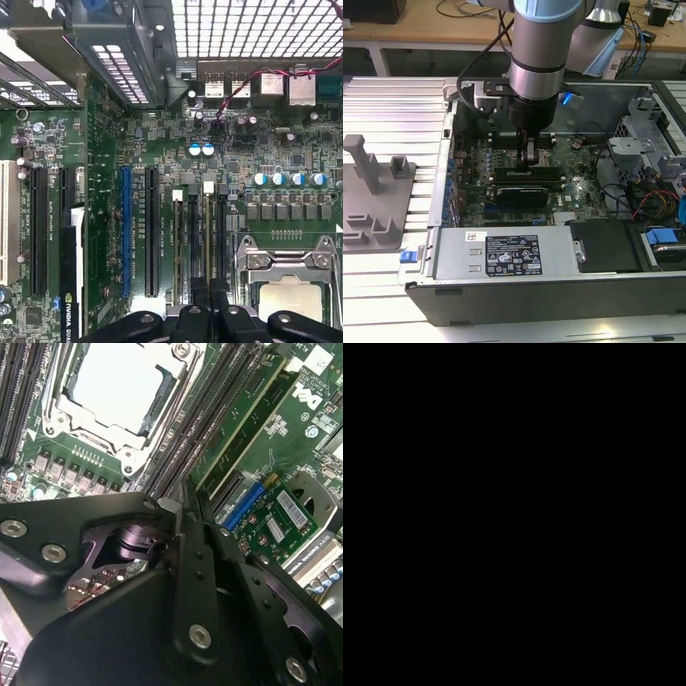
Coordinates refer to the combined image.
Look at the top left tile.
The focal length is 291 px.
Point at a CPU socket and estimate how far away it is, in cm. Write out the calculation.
Position in the image: (289, 293)
Endpoints: (232, 280), (341, 283)
Size in pixels = √((341 - 232)² + (283 - 280)²) = 109 px
Real size ≈ 7.6 cm
Distance = focal length · real size / size in pixels = 291 · 7.6 / 109 = 20.3 cm
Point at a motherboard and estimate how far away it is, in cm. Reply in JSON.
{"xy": [285, 153], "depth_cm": 20.7}
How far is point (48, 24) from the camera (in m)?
0.101
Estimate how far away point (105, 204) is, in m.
0.161
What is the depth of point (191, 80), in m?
0.194
